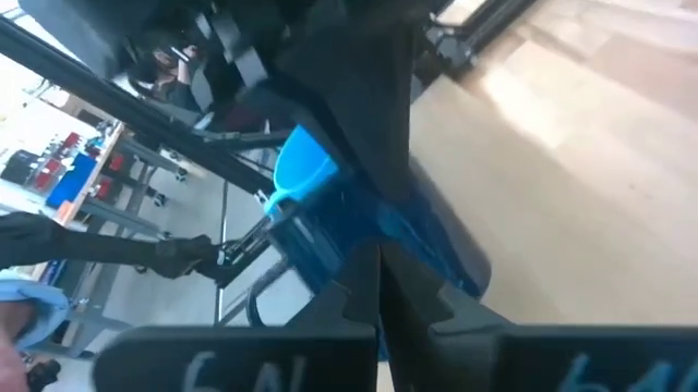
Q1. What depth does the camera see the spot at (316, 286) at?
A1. Approx. 149 millimeters.

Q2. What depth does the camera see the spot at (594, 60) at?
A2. Approx. 423 millimeters.

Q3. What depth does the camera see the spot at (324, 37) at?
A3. Approx. 125 millimeters.

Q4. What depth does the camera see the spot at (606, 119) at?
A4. Approx. 380 millimeters.

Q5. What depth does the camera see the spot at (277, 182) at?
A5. Approx. 316 millimeters.

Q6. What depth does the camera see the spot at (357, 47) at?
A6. Approx. 127 millimeters.

